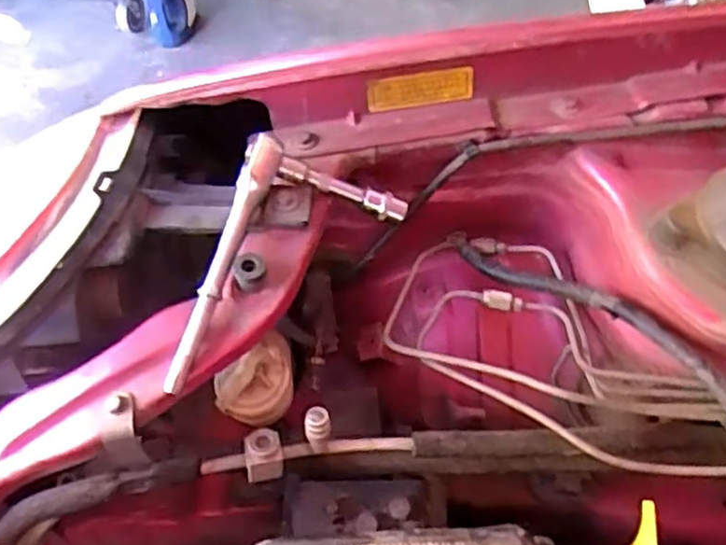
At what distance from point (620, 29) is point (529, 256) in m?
0.180

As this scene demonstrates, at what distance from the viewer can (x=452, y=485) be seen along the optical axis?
0.615 metres

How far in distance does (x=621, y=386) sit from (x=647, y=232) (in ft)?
0.357

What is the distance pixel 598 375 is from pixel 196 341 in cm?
27.3

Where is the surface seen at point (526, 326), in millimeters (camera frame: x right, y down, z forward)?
(137, 44, 585)

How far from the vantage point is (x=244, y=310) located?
0.440m

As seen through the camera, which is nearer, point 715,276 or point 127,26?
point 715,276

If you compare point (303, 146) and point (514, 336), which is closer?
point (303, 146)

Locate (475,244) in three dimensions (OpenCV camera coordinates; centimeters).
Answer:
(9.0, -2.2, 55.4)

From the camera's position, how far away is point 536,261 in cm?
54.5

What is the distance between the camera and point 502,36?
1.536 ft

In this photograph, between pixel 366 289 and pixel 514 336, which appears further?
pixel 366 289

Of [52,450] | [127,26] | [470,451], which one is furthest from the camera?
[127,26]

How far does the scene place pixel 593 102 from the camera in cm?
50.6

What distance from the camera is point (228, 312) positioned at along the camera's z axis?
1.443ft

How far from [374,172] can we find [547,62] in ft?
0.486

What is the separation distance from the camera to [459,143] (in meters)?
0.500

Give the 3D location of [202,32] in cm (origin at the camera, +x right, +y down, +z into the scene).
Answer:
(-50.0, -74.6, 211.7)

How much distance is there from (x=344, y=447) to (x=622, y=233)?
0.241 m

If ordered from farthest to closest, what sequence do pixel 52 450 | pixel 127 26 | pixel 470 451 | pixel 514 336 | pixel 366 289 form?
pixel 127 26, pixel 366 289, pixel 514 336, pixel 470 451, pixel 52 450

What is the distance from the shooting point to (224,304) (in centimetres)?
43.9

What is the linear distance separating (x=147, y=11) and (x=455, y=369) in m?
1.823

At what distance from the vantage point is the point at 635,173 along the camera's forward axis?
0.509 meters
